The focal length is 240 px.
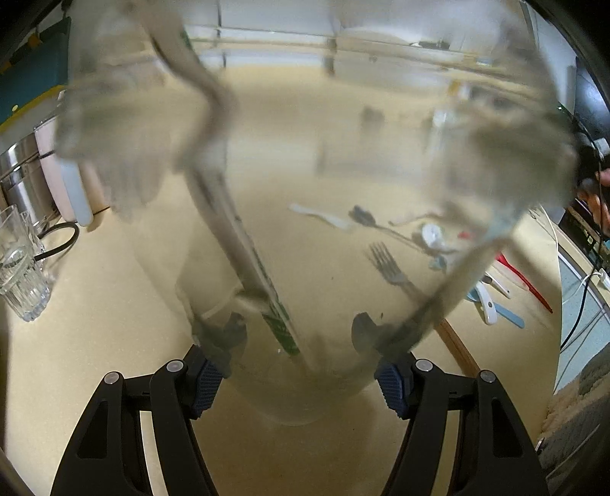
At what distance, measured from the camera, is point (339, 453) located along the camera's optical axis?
9.9 centimetres

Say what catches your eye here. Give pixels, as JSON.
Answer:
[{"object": "clear glass jar", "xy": [305, 198]}, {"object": "black cable", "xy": [76, 236]}, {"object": "empty ribbed glass", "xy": [21, 263]}, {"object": "white kettle", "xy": [73, 191]}]

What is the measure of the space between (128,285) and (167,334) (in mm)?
76

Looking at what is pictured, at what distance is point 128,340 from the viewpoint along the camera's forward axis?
0.459 ft

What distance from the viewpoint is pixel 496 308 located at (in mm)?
177

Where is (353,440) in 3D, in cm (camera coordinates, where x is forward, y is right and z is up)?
(10.5, 3.1, -10.9)

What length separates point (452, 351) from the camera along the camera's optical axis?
14.8 cm

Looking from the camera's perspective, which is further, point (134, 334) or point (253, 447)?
point (134, 334)

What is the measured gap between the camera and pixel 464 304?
7.25 inches

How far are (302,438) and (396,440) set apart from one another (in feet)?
0.191

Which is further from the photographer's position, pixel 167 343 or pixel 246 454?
pixel 167 343

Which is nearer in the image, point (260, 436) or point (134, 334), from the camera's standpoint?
point (260, 436)

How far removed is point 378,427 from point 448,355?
8.1 cm

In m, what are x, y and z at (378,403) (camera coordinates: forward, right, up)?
(0.123, 0.049, -0.094)

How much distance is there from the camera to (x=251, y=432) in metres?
0.107

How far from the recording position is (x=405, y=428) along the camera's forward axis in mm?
107

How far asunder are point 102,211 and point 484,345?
51.8cm

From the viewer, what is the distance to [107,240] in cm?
22.5
